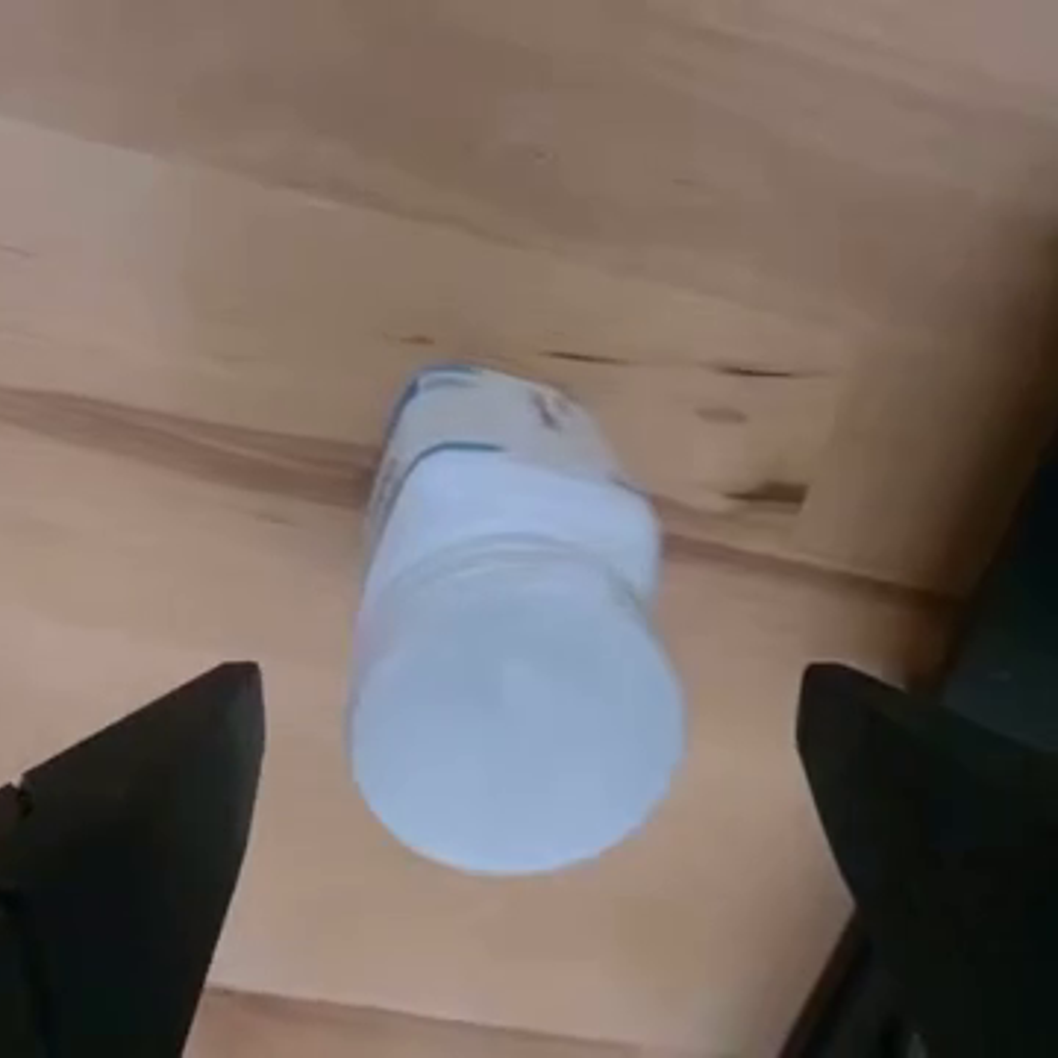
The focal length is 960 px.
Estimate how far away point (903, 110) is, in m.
0.17
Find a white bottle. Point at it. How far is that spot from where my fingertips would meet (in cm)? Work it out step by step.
Where the fingertips would meet: at (543, 698), depth: about 10.9 cm
White bottle: at (512, 718), depth: about 10.7 cm
Ahead = object depth - fingertip depth = 10.7 - 10.9 = -0.2 cm
Right of the fingertips: about -0.4 cm
Down from the fingertips: about 0.2 cm
Straight-line distance = sqrt(ahead^2 + right^2 + down^2) = sqrt((-0.2)^2 + (-0.4)^2 + 0.2^2) = 0.5 cm
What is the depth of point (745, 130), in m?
0.17
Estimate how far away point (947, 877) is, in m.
0.08
